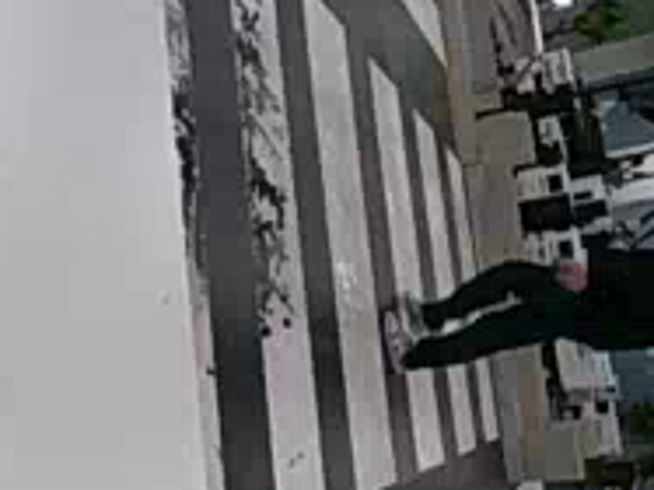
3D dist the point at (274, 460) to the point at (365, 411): 0.96 meters.
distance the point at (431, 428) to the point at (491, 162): 3.14 meters.
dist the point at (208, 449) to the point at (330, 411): 0.95 meters.
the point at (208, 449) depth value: 2.01 meters.
